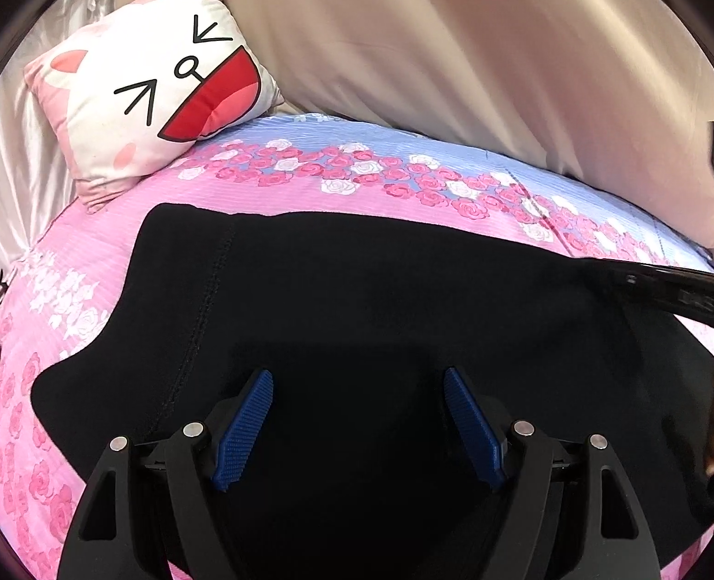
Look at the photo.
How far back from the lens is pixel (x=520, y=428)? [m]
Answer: 0.067 m
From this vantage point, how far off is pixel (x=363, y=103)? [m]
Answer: 0.363 m
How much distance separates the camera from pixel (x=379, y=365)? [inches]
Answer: 4.7 in
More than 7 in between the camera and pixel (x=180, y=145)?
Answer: Yes
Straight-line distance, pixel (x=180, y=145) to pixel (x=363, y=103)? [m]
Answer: 0.278 m
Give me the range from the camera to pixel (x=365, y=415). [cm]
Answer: 10.6 cm
